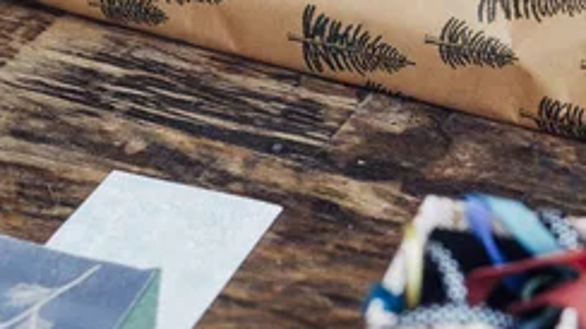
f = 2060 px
what is distance of the white card at pixel (169,241) to the camera -> about 42.1 inches
Of the point at (37,10) and the point at (579,8), which is a longer way from the camera? -> the point at (37,10)
For this image, determine the depth of the point at (330,46). -> about 46.3 inches
What distance is the point at (25,68) from the camera at? -> about 47.8 inches
What distance is there between the point at (579,8) and the white card at pixel (169,241)? -> about 9.9 inches
